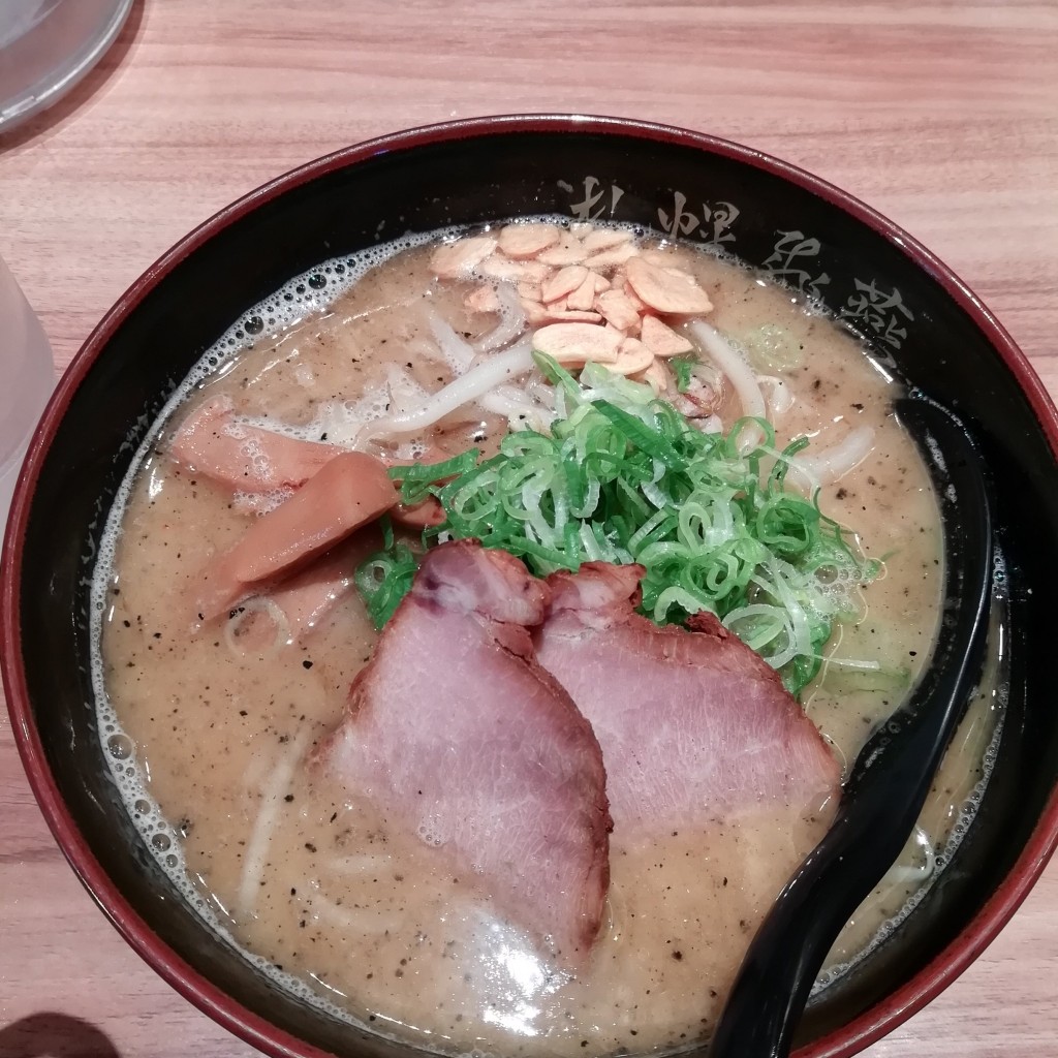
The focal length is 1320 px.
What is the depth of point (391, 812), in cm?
23.8
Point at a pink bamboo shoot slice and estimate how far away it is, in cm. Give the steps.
Pixel: (299, 530)
Edge pixels: (194, 607), (383, 467)
Size in pixels = sqrt((383 - 194)^2 + (607 - 467)^2) = 235 px
True size: about 4.4 cm
Distance from the camera = focal length * true size / size in pixels = 1320 * 4.4 / 235 = 24.7 cm
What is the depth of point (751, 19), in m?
0.33
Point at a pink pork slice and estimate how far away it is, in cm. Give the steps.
Pixel: (484, 744)
Edge pixels: (424, 560), (572, 957)
Size in pixels = sqrt((572 - 424)^2 + (957 - 560)^2) = 424 px
True size: about 7.6 cm
Distance from the camera = focal length * true size / size in pixels = 1320 * 7.6 / 424 = 23.7 cm
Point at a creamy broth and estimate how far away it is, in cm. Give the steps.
Pixel: (363, 857)
Edge pixels: (102, 717), (998, 711)
Size in pixels = sqrt((998 - 102)^2 + (717 - 711)^2) = 896 px
True size: about 16.6 cm
Distance from the camera = focal length * true size / size in pixels = 1320 * 16.6 / 896 = 24.5 cm
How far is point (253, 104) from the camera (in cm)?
31.6
